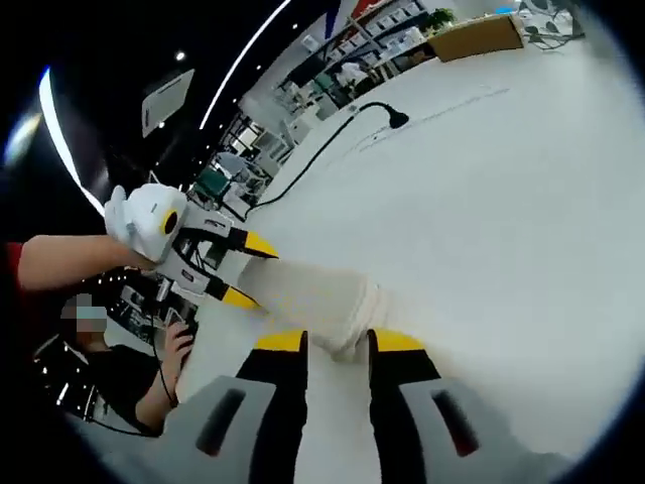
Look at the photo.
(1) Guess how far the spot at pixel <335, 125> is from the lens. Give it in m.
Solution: 0.669 m, roughly.
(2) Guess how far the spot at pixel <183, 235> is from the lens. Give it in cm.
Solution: The depth is 20.4 cm.
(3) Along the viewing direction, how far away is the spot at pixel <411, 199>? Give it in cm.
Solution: That's 19.6 cm.
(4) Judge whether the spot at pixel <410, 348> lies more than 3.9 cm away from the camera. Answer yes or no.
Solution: Yes.
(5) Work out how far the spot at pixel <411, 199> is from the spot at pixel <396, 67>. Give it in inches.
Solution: I get 201.5 in.
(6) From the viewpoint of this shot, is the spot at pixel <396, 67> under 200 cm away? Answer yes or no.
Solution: No.
